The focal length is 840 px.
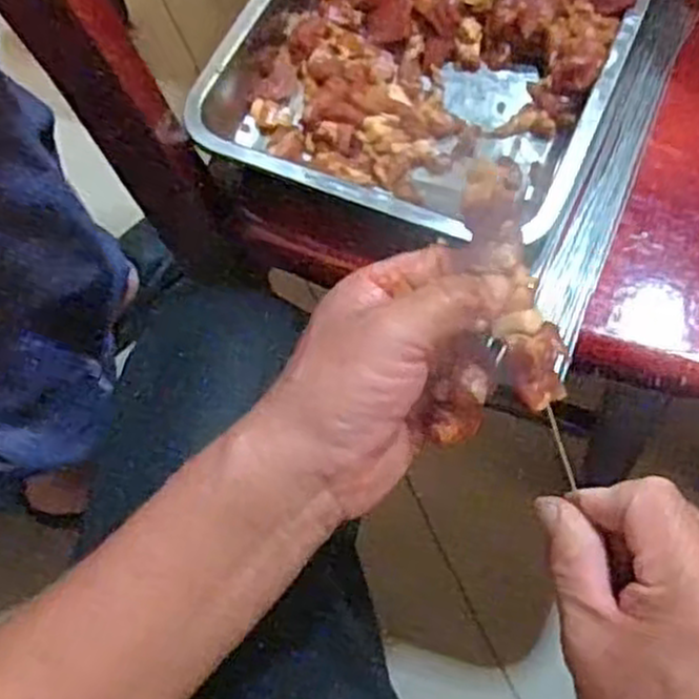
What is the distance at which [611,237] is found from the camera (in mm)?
538

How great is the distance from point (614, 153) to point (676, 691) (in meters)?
0.391

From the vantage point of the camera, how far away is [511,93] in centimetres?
59.1

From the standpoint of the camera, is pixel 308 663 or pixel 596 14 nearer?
pixel 308 663

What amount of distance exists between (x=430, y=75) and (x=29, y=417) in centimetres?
41.2

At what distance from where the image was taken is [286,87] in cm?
62.6

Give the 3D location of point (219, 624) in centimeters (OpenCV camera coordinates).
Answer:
(-4.7, 10.1, 31.4)

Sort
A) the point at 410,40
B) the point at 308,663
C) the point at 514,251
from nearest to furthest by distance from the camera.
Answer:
the point at 514,251 → the point at 308,663 → the point at 410,40

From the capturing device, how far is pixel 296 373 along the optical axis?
0.308 m

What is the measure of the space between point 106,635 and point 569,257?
0.360 meters

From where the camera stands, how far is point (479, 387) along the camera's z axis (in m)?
0.342

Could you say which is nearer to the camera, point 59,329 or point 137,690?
point 137,690

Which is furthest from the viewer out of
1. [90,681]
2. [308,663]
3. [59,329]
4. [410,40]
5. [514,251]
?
[59,329]

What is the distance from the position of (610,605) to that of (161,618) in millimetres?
161

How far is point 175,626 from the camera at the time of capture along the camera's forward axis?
306mm

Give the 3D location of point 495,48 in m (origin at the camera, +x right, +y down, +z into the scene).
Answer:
(0.106, -0.219, 0.601)

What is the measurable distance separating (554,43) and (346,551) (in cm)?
37.8

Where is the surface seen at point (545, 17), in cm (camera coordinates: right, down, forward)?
(13.8, -23.4, 57.9)

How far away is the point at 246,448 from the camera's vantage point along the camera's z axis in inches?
11.96

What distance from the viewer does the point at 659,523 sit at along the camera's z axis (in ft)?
0.959

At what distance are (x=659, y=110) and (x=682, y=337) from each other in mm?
183

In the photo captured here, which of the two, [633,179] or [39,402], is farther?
[39,402]

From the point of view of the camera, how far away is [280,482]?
0.305 metres
